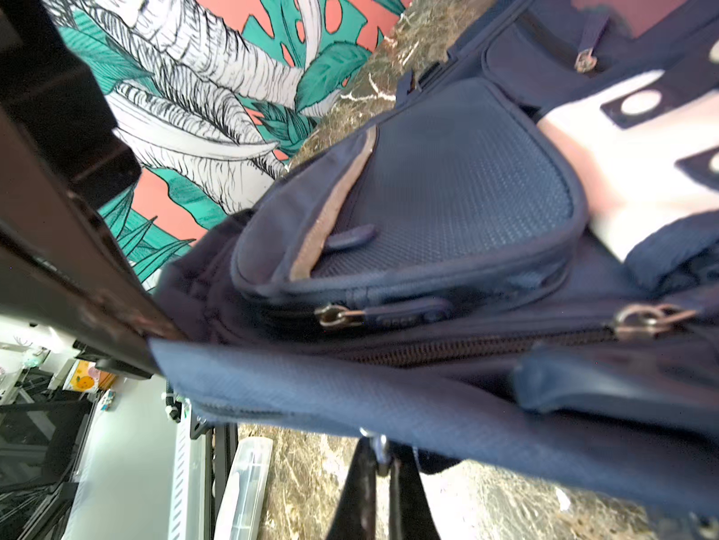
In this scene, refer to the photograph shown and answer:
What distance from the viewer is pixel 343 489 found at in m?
0.07

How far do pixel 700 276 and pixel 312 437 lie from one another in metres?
0.27

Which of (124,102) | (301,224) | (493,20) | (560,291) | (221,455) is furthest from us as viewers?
(124,102)

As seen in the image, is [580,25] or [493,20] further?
[493,20]

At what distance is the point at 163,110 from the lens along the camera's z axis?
1.740 feet

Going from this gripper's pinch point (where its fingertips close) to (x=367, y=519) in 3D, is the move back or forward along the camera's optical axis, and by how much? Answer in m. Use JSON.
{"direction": "back", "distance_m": 0.032}

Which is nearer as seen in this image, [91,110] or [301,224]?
[91,110]

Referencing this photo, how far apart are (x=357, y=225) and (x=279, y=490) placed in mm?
247

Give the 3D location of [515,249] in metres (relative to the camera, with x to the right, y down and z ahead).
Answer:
(0.050, -0.006, 0.094)

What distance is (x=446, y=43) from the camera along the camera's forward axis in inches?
15.40

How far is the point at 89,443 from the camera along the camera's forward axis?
0.70 meters

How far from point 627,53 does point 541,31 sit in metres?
0.07

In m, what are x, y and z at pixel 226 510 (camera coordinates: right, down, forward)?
(-0.119, 0.201, 0.274)

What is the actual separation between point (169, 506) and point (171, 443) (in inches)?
3.25

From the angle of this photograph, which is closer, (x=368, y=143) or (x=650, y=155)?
(x=650, y=155)

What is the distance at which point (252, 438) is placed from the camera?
305 millimetres

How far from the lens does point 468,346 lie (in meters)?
0.09

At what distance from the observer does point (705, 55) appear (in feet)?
0.42

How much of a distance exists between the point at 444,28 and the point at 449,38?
1.24 inches

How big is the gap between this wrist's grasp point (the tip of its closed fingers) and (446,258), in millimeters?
63

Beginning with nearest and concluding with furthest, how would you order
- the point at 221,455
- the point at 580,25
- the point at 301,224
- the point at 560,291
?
the point at 560,291
the point at 301,224
the point at 580,25
the point at 221,455

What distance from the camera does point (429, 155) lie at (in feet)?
0.56

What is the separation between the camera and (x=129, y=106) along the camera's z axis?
0.51 metres

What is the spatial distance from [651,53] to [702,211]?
0.13 meters

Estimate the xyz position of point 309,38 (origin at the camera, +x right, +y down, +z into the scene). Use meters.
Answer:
(-0.085, -0.374, 0.541)

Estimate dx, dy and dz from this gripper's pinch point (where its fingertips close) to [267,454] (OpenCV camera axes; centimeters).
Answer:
(-9.5, 11.4, 20.1)

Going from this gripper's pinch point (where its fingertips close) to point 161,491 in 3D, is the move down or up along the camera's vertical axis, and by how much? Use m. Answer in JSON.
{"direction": "down", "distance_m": 0.215}
